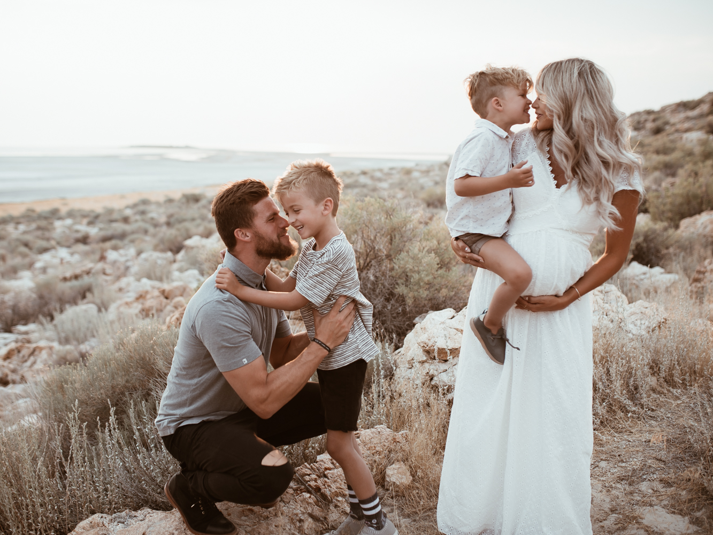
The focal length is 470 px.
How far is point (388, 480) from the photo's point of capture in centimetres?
305

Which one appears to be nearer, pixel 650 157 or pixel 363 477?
pixel 363 477

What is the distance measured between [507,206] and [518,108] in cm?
58

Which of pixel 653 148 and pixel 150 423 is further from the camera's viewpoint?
pixel 653 148

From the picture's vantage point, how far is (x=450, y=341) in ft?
13.1

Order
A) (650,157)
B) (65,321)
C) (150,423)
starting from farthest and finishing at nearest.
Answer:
(650,157)
(65,321)
(150,423)

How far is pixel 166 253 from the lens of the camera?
1347 cm

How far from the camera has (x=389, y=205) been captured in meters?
6.37

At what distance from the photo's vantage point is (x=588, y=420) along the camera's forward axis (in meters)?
2.24

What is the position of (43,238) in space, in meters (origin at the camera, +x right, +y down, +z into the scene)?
(-11.52, -1.07, 16.81)

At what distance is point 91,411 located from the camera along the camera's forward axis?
4112 millimetres

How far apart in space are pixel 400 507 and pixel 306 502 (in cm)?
61

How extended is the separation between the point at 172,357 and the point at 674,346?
4.54 m

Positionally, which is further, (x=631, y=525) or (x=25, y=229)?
(x=25, y=229)

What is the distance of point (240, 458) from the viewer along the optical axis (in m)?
2.33

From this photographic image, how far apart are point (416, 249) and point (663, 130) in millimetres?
27362

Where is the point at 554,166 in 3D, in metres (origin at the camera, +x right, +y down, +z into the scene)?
(0.90, -0.46, 2.17)

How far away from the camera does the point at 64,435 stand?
390 cm

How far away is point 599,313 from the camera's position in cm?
467

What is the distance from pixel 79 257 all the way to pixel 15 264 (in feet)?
5.45

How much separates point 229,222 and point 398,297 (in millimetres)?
3302

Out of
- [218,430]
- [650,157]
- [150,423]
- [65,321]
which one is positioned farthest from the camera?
[650,157]

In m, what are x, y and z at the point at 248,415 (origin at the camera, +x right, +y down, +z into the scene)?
(-0.61, 0.84, 2.64)
